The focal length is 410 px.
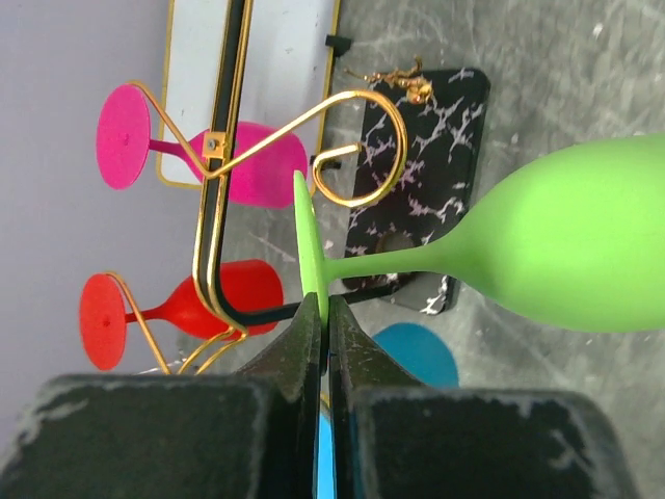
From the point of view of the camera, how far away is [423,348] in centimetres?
31.1

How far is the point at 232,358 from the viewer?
0.682 meters

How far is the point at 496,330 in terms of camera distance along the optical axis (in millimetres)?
427

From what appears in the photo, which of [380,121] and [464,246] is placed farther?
[380,121]

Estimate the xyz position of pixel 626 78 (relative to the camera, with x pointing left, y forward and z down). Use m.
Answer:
(-0.257, 0.351, -0.152)

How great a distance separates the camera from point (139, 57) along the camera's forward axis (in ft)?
1.743

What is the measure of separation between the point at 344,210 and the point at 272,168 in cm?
17.8

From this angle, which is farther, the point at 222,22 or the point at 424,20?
the point at 222,22

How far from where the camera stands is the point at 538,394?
0.033 m

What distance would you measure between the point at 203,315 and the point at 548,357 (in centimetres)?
33.5

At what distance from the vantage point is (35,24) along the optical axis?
438 millimetres

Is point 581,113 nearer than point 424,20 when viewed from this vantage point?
Yes

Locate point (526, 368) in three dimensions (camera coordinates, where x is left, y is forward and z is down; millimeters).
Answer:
(-198, 412, 118)

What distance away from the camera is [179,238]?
0.692m

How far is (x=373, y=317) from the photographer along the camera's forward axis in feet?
1.692

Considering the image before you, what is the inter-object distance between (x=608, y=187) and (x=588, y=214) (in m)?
0.011

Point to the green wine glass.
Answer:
(582, 250)

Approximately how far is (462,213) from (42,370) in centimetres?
62.6
